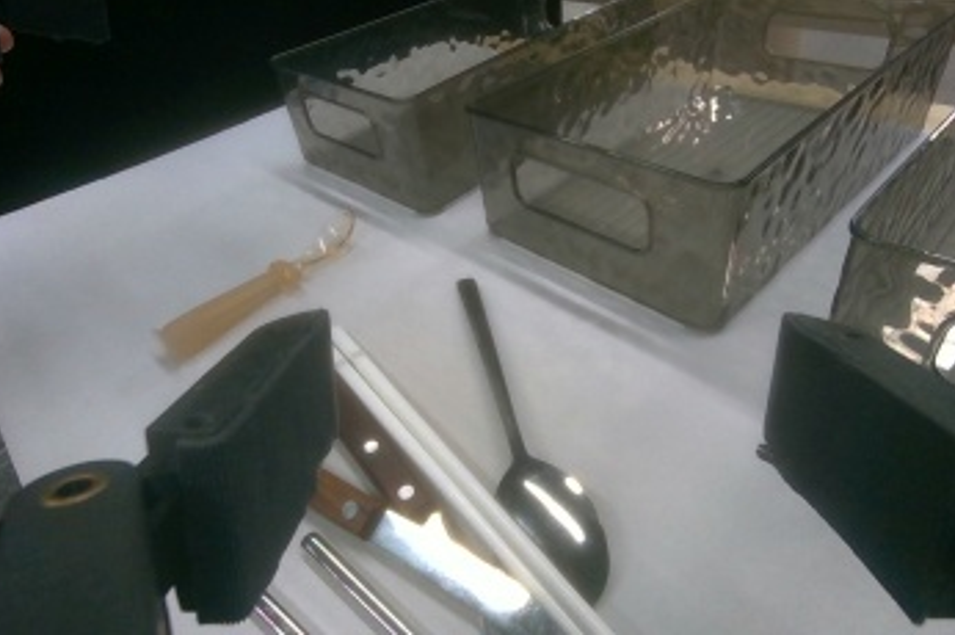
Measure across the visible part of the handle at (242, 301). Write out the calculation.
Real span ≈ 7.8 cm
Edge pixels: (165, 348), (298, 268)
Span in the image = √((298 − 165)² + (348 − 268)²) = 155 px
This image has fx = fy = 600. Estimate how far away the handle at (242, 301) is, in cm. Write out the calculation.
Depth = focal length × real span / span in the image = 600 × 7.8 / 155 = 30.2 cm
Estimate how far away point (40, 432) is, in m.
0.27
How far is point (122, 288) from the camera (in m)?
0.36
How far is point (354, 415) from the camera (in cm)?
24.6
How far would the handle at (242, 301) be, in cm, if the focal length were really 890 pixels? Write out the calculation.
Depth = focal length × real span / span in the image = 890 × 7.8 / 155 = 44.8 cm
